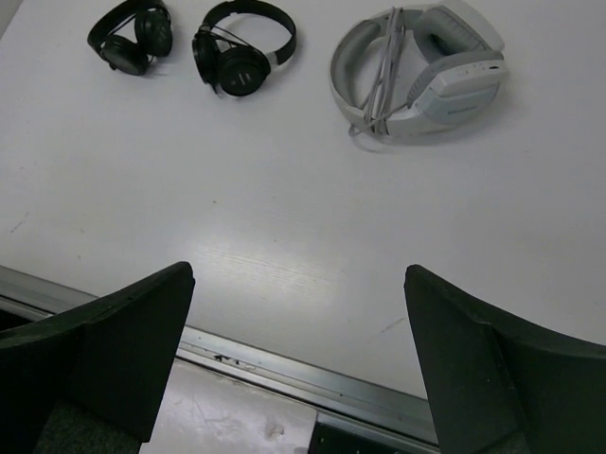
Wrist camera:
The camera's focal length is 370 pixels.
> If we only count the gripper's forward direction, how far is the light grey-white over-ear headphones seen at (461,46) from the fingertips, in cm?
37.4cm
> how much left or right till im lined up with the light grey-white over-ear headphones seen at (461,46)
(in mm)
186mm right
